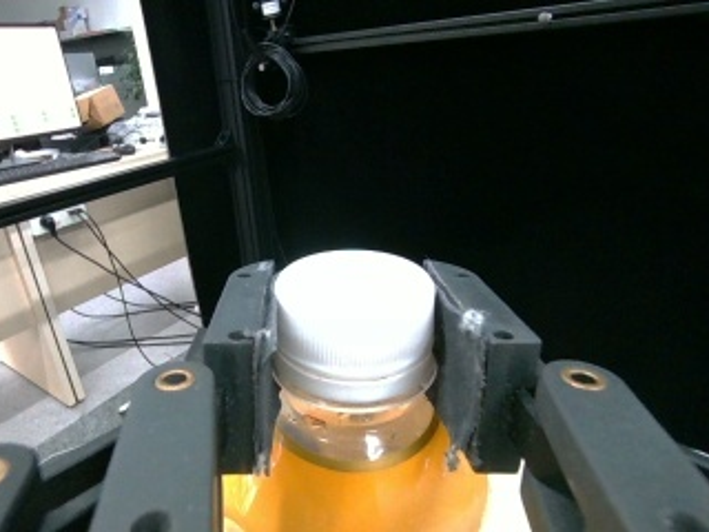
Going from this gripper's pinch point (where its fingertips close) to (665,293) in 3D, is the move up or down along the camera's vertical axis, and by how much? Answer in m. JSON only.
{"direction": "down", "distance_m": 0.047}

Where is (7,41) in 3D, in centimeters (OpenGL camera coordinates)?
(-110.8, 72.1, -143.2)

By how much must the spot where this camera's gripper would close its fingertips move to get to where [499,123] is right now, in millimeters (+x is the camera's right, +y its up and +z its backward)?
(301, 306, -919)

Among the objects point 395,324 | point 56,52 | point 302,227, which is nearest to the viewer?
point 395,324

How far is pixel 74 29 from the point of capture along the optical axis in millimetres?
4700

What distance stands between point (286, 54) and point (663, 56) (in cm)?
75.0

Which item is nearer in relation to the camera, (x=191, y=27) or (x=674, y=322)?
(x=674, y=322)

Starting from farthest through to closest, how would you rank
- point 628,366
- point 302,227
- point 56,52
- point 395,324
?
1. point 56,52
2. point 302,227
3. point 628,366
4. point 395,324

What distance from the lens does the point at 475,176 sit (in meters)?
1.10

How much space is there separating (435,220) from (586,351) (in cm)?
44.6

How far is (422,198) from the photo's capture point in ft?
3.86

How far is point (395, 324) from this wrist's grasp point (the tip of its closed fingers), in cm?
4.3

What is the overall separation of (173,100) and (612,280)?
1.09 metres

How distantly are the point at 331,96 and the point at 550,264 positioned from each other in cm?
64.4

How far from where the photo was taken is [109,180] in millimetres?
1000

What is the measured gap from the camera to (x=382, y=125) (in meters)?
1.15

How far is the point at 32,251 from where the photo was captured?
131.3cm

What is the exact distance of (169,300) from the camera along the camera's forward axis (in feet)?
6.86

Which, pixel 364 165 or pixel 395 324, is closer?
pixel 395 324

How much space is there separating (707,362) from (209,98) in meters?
1.27

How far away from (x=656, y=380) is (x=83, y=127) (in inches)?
76.26

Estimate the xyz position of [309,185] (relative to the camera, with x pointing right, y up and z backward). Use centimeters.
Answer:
(-12.7, 22.1, -131.5)

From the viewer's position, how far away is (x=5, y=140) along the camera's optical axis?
1.48 meters

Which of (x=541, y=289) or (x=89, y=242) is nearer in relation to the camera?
(x=541, y=289)

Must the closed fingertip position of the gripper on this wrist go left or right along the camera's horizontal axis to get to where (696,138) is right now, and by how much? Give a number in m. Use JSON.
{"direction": "right", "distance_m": 0.596}

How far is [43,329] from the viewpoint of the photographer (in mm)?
1404

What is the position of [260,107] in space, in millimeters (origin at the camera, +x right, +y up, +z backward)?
(-239, 399, -1195)
